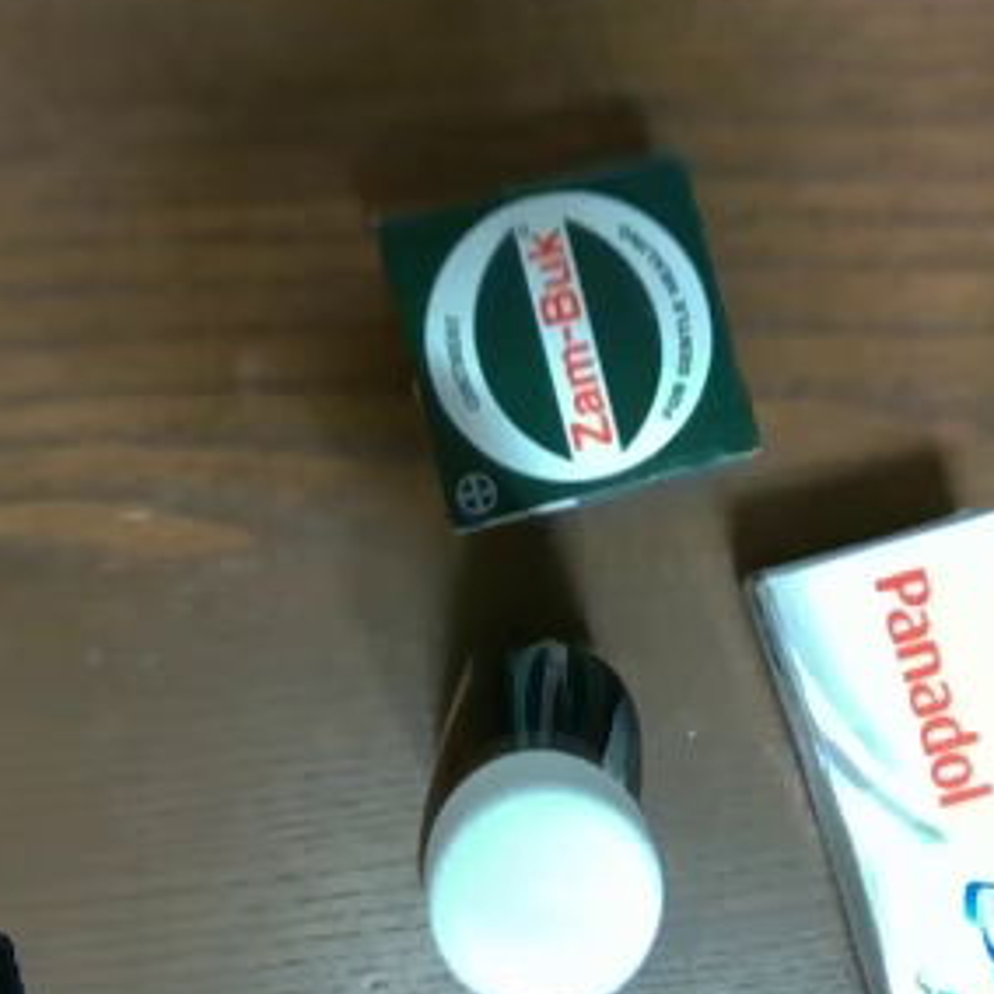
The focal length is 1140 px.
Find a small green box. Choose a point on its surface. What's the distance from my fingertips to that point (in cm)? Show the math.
Where the fingertips would meet: at (527, 983), depth ≈ 9.5 cm
Small green box: at (586, 404), depth ≈ 22.1 cm
Forward = object depth − fingertip depth = 22.1 − 9.5 = 12.6 cm
Right of the fingertips ≈ 1.0 cm
Down from the fingertips ≈ -6.8 cm
Total distance = √(forward² + right² + down²) = √(12.6² + 1.0² + (-6.8)²) = 14.4 cm
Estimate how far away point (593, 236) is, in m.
0.219
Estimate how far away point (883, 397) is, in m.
0.249
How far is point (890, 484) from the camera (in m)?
0.250
